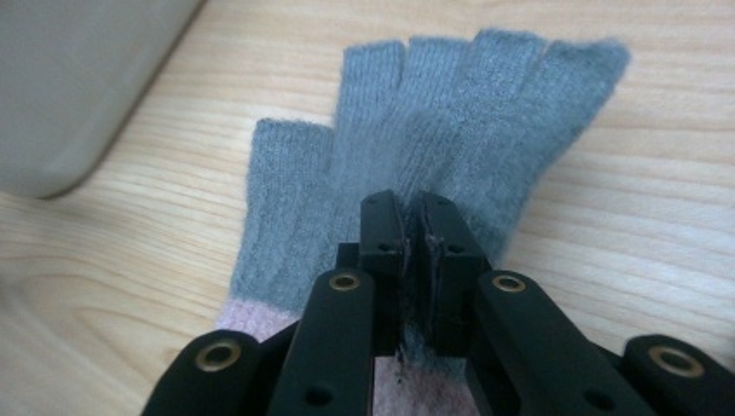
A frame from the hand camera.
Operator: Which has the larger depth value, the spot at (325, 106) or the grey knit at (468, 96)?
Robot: The spot at (325, 106)
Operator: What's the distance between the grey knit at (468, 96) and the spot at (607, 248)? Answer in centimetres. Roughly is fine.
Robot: Roughly 6 centimetres
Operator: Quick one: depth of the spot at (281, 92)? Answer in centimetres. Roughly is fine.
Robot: Roughly 17 centimetres
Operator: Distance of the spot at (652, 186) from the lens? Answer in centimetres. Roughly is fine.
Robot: Roughly 12 centimetres
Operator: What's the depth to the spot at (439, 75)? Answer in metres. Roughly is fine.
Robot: Roughly 0.11 metres
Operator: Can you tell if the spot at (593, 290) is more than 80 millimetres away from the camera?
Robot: Yep
